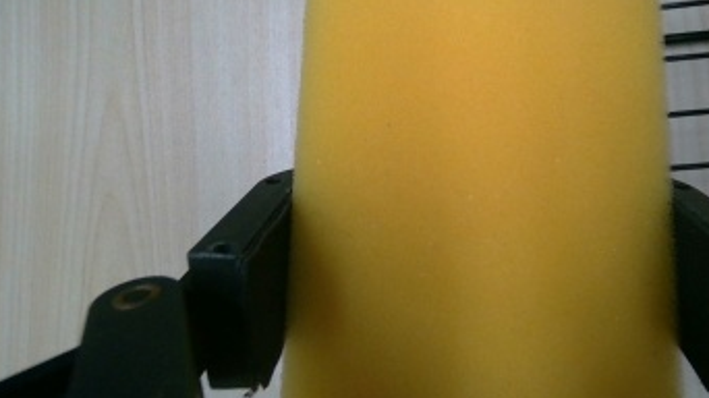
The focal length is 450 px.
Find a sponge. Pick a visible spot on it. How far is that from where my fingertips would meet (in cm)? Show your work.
Where the fingertips would meet: at (459, 187), depth ≈ 11.2 cm
Sponge: at (481, 260), depth ≈ 7.6 cm
Forward = object depth - fingertip depth = 7.6 - 11.2 = -3.6 cm
Right of the fingertips ≈ 0.1 cm
Down from the fingertips ≈ 1.0 cm
Total distance = sqrt(forward^2 + right^2 + down^2) = sqrt((-3.6)^2 + 0.1^2 + 1.0^2) = 3.7 cm
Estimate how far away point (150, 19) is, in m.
0.20
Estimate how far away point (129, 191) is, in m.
0.19
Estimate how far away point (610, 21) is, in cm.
8.0
